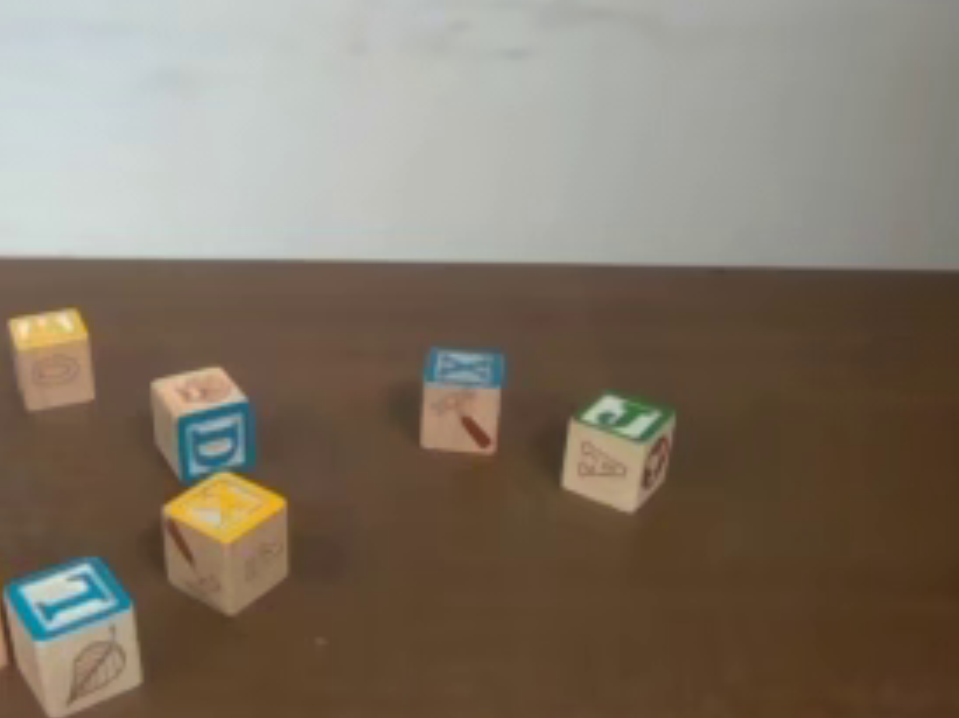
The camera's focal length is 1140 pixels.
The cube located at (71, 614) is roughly 4 centimetres across.
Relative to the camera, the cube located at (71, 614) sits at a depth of 33 centimetres.
